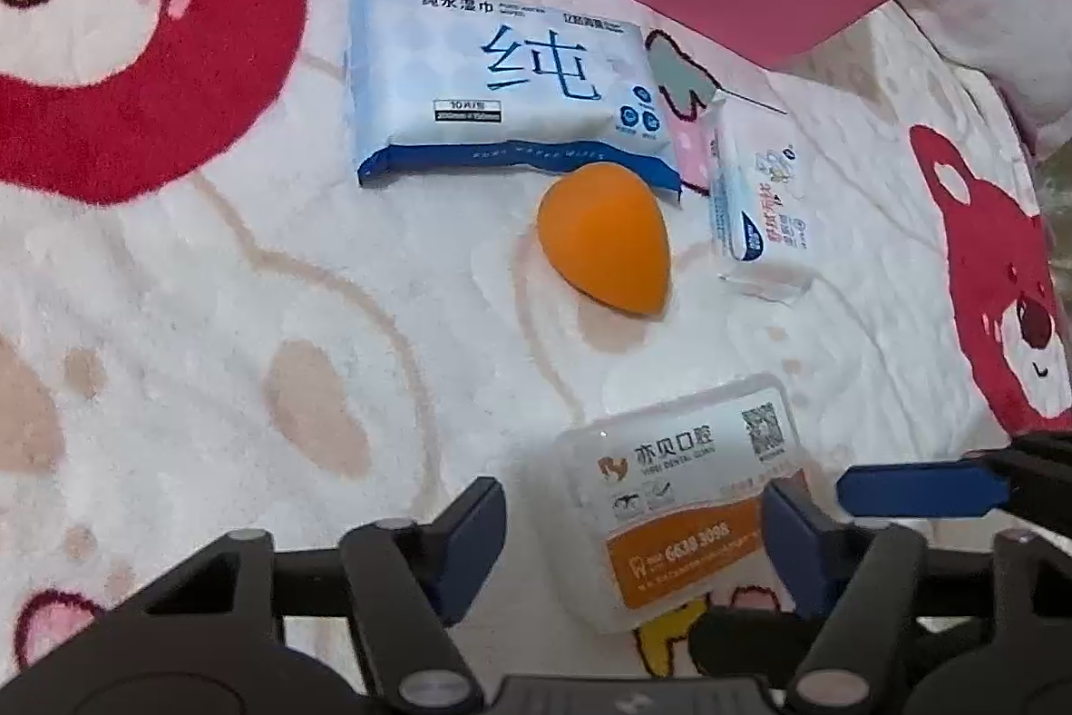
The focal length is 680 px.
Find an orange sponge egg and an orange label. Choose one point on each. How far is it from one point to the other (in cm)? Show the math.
Orange sponge egg: at (605, 236), depth ≈ 21.2 cm
Orange label: at (679, 501), depth ≈ 19.4 cm
Offset across the image ≈ 8.2 cm
Depth offset = 21.2 − 19.4 = 1.8 cm
Distance = √(offset across the image² + depth offset²) = √(8.2² + 1.8²) = 8.4 cm
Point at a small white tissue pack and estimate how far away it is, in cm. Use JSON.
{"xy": [763, 213], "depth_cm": 26.5}
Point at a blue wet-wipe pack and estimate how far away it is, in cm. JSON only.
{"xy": [509, 83], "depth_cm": 20.9}
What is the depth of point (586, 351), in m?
0.224
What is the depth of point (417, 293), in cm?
19.5
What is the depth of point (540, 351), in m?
0.215
